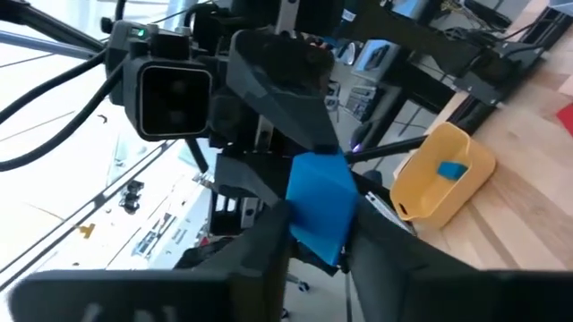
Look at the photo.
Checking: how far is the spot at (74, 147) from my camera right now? 330.3 cm
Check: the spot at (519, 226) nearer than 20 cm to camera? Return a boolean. false
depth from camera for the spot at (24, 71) 284.9 cm
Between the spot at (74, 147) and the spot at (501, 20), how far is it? 397.2 cm
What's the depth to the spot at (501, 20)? 122.2 cm
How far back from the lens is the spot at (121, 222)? 371.9 cm
